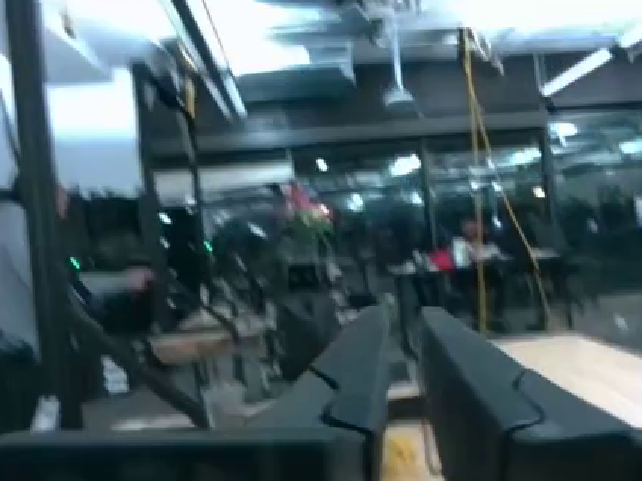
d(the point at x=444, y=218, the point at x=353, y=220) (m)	0.9
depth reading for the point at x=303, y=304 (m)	0.6
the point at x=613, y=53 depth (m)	4.6
